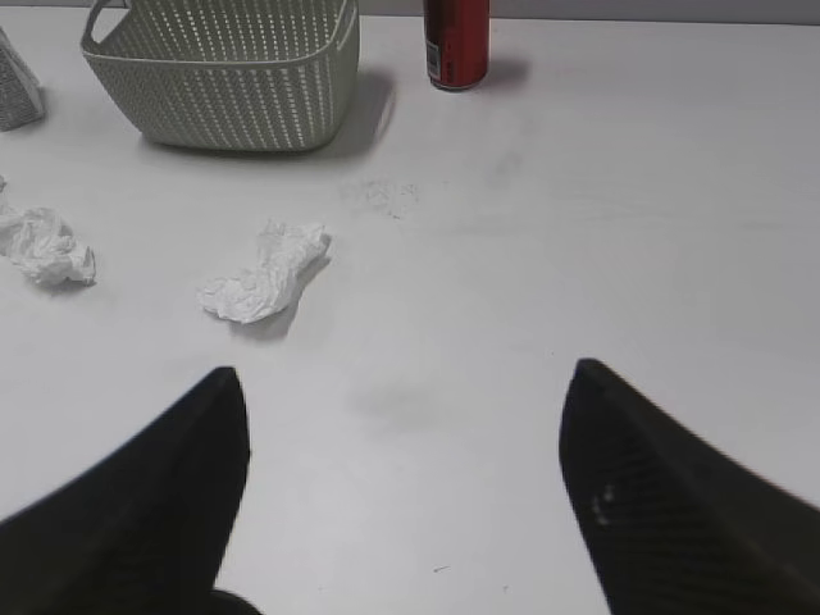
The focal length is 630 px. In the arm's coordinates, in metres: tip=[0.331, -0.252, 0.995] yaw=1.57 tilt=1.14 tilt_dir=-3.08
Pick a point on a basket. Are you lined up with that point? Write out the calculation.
Basket: pixel (232, 87)
Where the gripper would land if it went straight down: below the image
Offset right in the image ≈ -0.137 m
Offset up in the image ≈ 0.348 m
Image right, in the arm's axes = (cos(yaw), sin(yaw)) = (cos(1.57), sin(1.57)) = (0.001, 1.000)
Image up, in the arm's axes = (-sin(yaw), cos(yaw)) = (-1.000, 0.001)
Move = offset right × image right + offset up × image up = -0.137 × (0.001, 1.000) + 0.348 × (-1.000, 0.001) = (-0.348, -0.137) m
Target = tip + move = (0.331, -0.252) + (-0.348, -0.137) = (-0.017, -0.389) m
Distance to move = √((-0.348)² + (-0.137)²) = 0.374 m
Lined up (within 0.02 m)? 0.374 ≥ 0.02, so no
